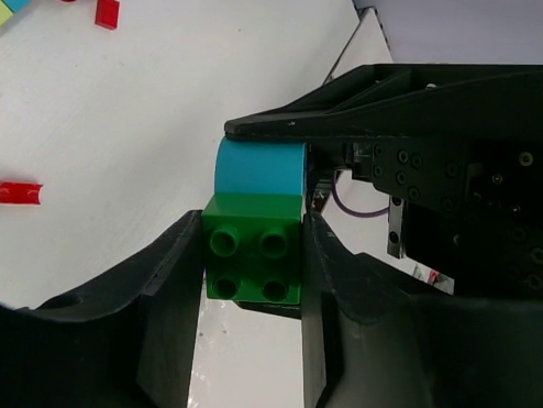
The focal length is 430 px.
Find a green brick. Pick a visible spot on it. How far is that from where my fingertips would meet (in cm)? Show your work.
Where the fingertips would meet: pixel (248, 221), depth ≈ 14.9 cm
Green brick: pixel (252, 231), depth ≈ 13.2 cm
Forward = object depth - fingertip depth = 13.2 - 14.9 = -1.7 cm
Right of the fingertips ≈ 0.2 cm
Down from the fingertips ≈ 0.1 cm
Straight-line distance = √(forward² + right² + down²) = √((-1.7)² + 0.2² + 0.1²) = 1.7 cm
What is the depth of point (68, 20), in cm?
34.7
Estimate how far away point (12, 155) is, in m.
0.319
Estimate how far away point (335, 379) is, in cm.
6.5
